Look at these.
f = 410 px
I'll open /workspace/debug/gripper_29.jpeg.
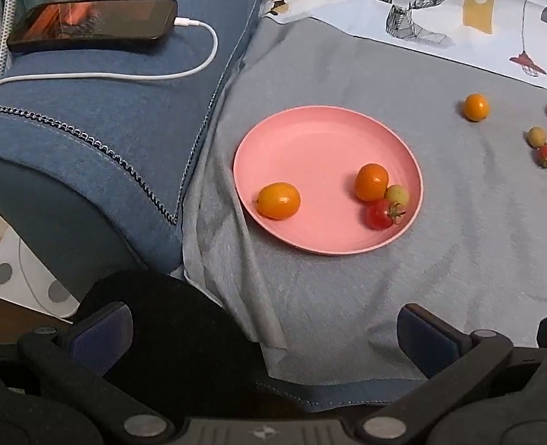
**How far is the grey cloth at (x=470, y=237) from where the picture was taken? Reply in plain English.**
16.1 inches, roughly.

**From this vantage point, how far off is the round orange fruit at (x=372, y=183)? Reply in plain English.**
Around 15.9 inches.

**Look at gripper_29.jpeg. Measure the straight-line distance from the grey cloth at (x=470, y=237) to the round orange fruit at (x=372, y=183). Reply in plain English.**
It comes to 5.1 inches.

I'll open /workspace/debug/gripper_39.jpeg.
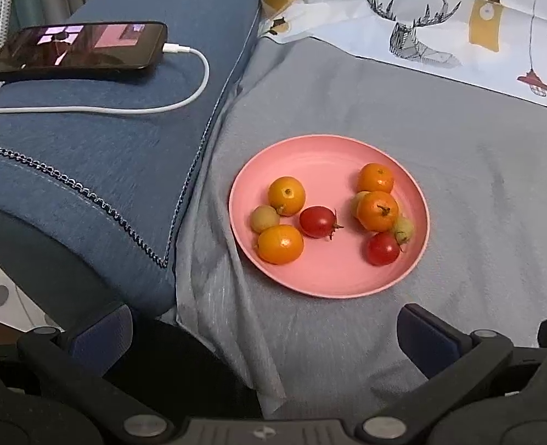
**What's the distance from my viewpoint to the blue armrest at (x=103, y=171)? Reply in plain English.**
Estimated at 10.7 inches.

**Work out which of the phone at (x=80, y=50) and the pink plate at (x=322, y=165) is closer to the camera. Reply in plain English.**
Looks like the phone.

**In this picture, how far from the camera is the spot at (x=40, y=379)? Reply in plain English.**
3.0 inches or so.

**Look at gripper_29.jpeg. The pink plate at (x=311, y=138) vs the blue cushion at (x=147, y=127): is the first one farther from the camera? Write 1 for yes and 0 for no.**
1

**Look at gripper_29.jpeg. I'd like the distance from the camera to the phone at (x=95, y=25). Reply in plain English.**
I'd estimate 12.5 inches.

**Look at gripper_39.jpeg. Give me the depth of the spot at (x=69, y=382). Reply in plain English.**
Maybe 2.8 inches.

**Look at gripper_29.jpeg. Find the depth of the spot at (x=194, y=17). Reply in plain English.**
It's 15.7 inches away.

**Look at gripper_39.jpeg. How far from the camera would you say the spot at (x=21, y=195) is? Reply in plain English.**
Roughly 9.2 inches from the viewpoint.

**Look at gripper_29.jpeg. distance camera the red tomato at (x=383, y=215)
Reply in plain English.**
Depth: 15.5 inches.

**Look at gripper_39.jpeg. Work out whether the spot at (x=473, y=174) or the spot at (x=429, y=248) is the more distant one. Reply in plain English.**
I think the spot at (x=473, y=174).

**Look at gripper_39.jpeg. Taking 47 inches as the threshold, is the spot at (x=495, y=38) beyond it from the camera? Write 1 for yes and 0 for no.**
0

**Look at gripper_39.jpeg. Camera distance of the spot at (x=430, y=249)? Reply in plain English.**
About 15.8 inches from the camera.

